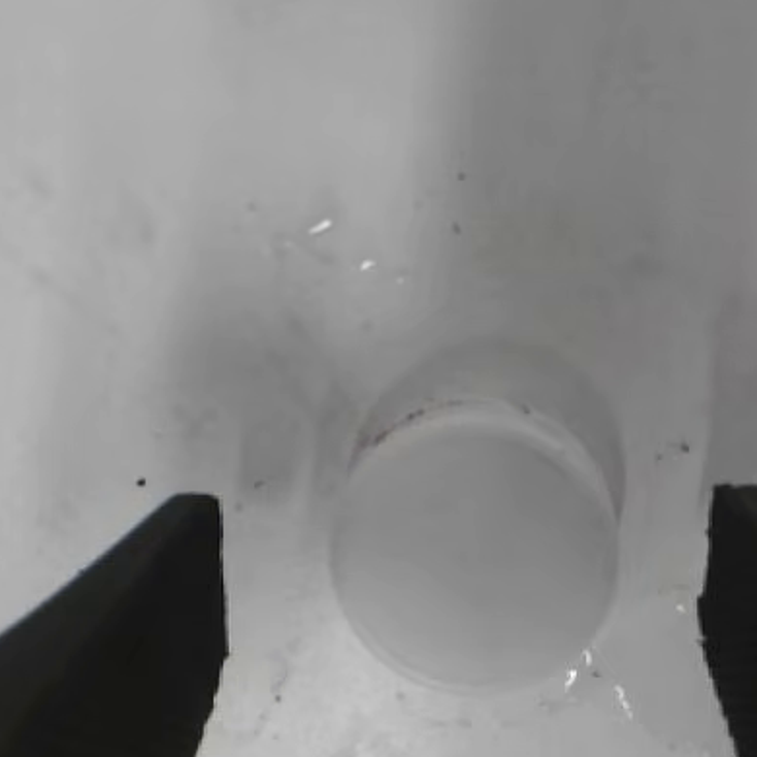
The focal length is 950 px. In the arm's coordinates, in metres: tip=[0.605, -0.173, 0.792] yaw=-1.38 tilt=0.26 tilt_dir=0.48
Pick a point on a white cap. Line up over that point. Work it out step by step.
White cap: at (472, 544)
Spot straight below the gripper: (472, 524)
Offset right in the image ≈ 0.000 m
Offset up in the image ≈ -0.003 m
Image right, in the arm's axes = (cos(yaw), sin(yaw)) = (cos(-1.38), sin(-1.38)) = (0.190, -0.982)
Image up, in the arm's axes = (-sin(yaw), cos(yaw)) = (0.982, 0.190)
Move = offset right × image right + offset up × image up = 0.000 × (0.190, -0.982) + (-0.003) × (0.982, 0.190) = (-0.003, -0.001) m
Goal = tip + move = (0.605, -0.173) + (-0.003, -0.001) = (0.602, -0.174) m
Length of the move = √((-0.003)² + (-0.001)²) = 0.003 m
Lined up before moving (within 0.02 m)? 0.003 < 0.02, so yes
